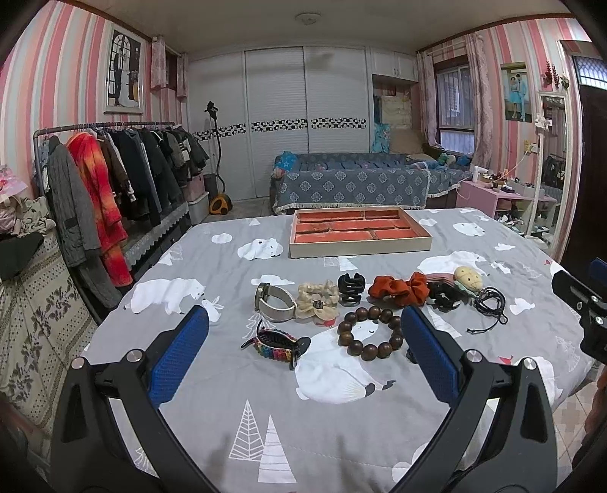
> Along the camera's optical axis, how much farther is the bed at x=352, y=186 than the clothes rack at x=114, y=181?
I'd say 0.72 meters.
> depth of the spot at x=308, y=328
About 0.33 meters from the camera.
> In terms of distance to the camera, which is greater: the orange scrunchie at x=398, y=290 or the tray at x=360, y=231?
Probably the tray.
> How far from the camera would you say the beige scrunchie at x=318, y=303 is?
0.35 meters from the camera.
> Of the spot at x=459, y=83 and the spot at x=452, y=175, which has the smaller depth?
The spot at x=452, y=175, I think.
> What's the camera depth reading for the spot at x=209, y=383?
0.24 meters or so.
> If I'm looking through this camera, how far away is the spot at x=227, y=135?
Looks like 3.35 meters.
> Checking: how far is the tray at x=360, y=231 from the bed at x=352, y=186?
The distance is about 1.28 meters.
